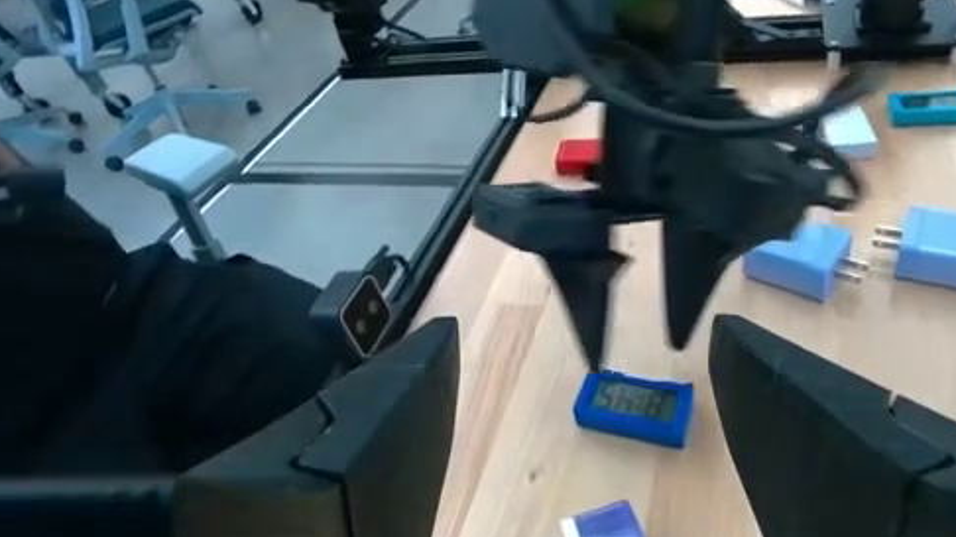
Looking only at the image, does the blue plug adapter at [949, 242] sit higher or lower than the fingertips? higher
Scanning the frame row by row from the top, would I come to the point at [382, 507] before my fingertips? no
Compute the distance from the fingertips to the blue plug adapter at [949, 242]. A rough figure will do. 14 inches
